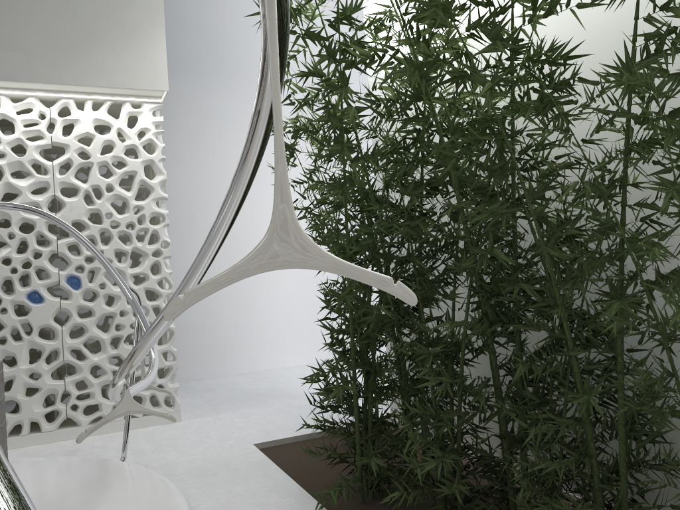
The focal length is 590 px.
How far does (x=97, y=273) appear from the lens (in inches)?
216

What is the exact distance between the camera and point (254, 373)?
8.18 meters

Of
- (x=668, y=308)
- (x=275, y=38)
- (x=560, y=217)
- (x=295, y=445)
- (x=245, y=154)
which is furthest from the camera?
(x=295, y=445)

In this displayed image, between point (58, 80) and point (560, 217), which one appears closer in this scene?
point (560, 217)

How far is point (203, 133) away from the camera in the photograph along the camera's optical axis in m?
8.21

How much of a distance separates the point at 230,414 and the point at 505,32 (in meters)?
4.43

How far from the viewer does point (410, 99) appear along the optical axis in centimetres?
292

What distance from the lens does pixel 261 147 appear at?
1.58 meters

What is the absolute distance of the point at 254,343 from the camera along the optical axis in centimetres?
837

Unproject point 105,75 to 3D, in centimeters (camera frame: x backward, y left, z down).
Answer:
(-520, 207, -159)

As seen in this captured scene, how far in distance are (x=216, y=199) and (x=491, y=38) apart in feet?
20.7

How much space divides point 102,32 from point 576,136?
4.14m

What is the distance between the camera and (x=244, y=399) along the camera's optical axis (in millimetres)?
6532

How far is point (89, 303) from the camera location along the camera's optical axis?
5446 mm

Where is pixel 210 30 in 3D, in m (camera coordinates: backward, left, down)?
(-8.32, 1.82, -3.17)

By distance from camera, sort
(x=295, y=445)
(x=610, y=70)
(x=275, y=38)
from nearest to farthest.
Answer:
(x=275, y=38) < (x=610, y=70) < (x=295, y=445)

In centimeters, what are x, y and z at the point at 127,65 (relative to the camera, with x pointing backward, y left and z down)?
(-528, 190, -170)

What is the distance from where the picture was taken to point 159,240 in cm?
572

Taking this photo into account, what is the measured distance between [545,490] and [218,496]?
2020 millimetres

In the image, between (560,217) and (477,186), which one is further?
(477,186)

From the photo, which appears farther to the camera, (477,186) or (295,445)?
(295,445)

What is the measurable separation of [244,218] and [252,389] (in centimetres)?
254

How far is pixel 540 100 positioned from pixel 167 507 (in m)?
2.79
